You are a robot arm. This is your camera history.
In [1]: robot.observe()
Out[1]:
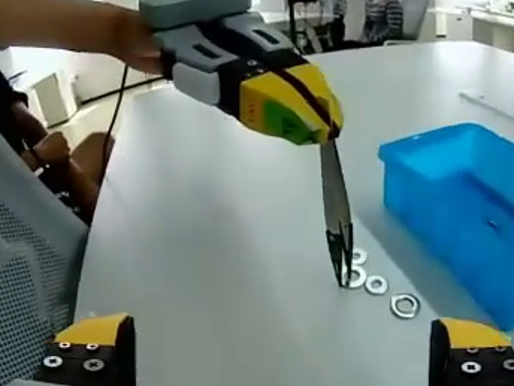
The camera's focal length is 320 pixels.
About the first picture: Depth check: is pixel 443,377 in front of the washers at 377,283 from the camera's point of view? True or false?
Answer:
True
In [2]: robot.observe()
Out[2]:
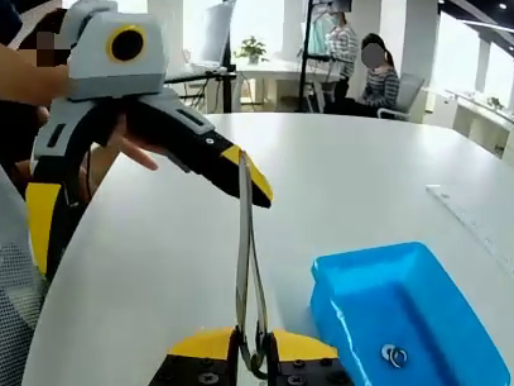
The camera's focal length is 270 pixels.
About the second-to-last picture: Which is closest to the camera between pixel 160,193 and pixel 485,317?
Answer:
Pixel 485,317
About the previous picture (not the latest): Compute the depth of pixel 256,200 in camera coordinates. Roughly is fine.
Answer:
11 inches
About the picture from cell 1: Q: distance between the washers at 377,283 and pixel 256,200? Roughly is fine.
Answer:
5 inches
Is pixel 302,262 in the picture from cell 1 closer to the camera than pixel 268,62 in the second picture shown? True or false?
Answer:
True
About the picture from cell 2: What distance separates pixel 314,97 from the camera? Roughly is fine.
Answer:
88 inches
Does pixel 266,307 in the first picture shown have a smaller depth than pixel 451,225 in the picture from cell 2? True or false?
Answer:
True
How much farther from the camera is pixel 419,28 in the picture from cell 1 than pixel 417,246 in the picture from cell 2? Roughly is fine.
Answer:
63 inches
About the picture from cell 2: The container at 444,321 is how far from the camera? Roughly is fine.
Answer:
7 inches
